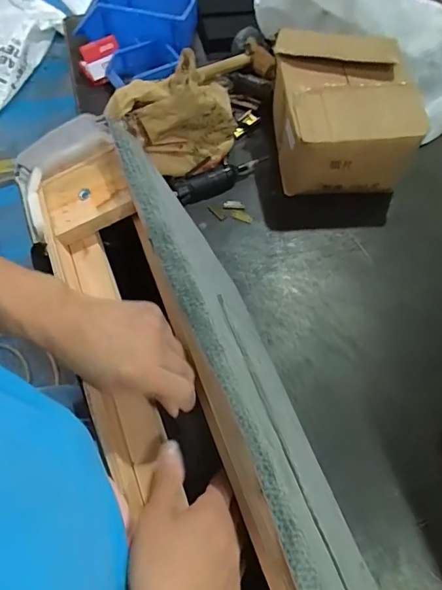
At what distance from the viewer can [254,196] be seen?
3.476ft

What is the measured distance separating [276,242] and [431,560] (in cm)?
66.8

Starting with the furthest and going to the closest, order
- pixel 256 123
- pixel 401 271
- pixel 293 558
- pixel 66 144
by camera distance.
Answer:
pixel 256 123 > pixel 401 271 > pixel 66 144 > pixel 293 558

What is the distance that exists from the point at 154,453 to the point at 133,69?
43.43 inches

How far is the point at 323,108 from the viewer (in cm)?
93.5

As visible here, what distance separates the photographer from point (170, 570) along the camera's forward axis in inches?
11.54

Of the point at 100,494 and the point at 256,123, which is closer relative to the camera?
the point at 100,494

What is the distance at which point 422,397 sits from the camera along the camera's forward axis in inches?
34.96

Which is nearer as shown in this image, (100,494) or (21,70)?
(100,494)

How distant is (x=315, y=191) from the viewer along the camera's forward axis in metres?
1.02

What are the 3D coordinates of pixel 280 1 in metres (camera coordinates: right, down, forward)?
(0.150, -0.735, 1.102)

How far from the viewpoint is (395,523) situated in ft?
2.53

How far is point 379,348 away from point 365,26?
0.77 meters

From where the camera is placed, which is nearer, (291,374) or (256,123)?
(291,374)

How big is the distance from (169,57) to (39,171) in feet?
2.61

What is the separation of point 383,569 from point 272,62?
118.2 centimetres

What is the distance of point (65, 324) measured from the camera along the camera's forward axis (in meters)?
0.35

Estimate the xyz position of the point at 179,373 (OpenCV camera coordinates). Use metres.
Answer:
(-0.034, 0.065, 0.361)

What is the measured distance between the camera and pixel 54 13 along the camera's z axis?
5.763 feet

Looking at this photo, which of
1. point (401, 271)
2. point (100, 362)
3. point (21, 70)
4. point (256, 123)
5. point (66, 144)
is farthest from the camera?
point (21, 70)

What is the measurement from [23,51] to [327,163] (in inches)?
59.54

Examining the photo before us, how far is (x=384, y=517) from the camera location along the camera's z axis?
781mm

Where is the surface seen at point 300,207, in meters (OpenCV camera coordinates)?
(0.192, -0.211, 1.063)
